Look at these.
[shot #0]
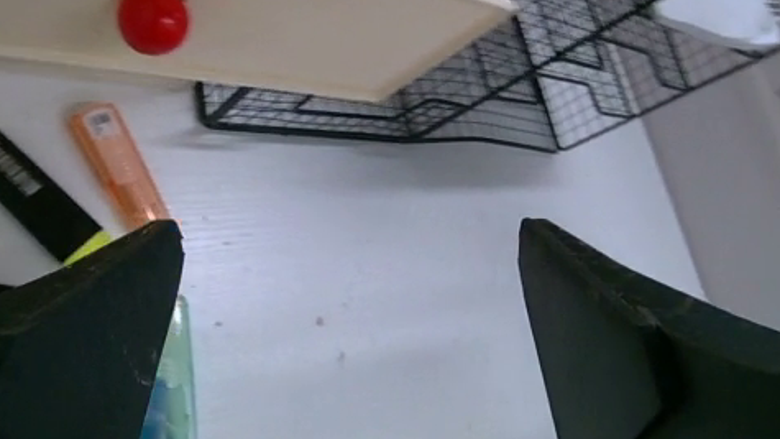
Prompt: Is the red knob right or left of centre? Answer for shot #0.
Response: left

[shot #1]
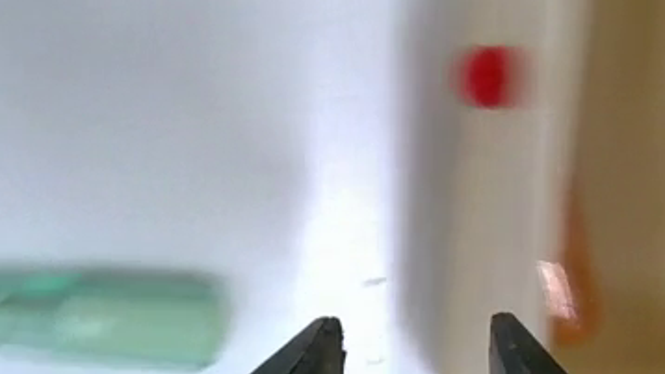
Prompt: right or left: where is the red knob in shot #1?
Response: right

